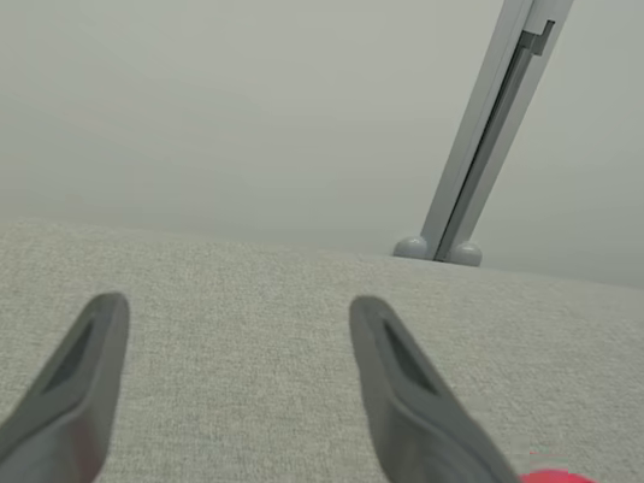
> Tell me how far into the scene pixel (272, 162) sits, measured from the camera.
66.9 cm
> Tell me how far into the scene pixel (439, 83) sits, measured from the camera.
65.0 cm
> Tell me how far into the scene pixel (236, 105) sits, measured from the camera.
63.3 cm
> Tell me how far into the scene pixel (530, 215) sits, measured from the camera.
74.6 cm
> Tell me how far into the scene pixel (63, 247) sits, measured from the camera.
34.6 cm
